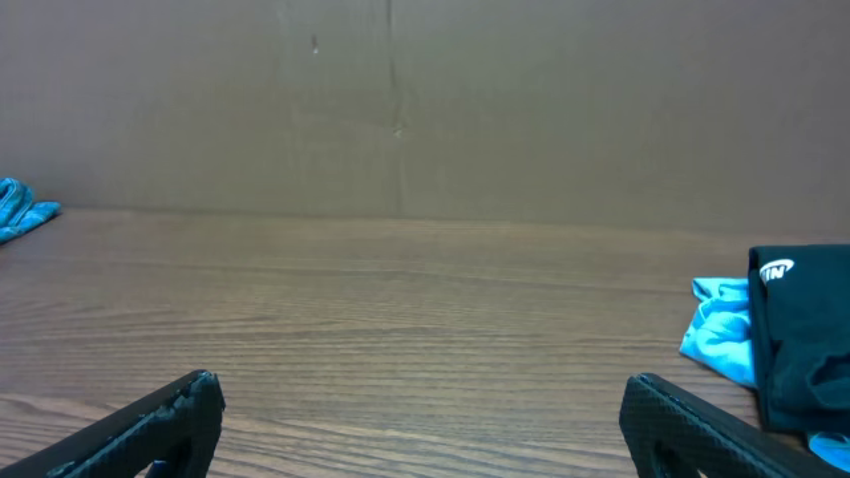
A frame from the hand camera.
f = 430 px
**Question:** To get my fingers lined up with the white logo, which way and how far do I move sideways? Answer in a sentence.
**Answer:** For the fingers to line up with the white logo, the hand should shift 29.0 cm right.

**Question:** what is distance of the white logo to the camera
Answer in a sentence.
**Answer:** From the lens, the white logo is about 35.2 cm away.

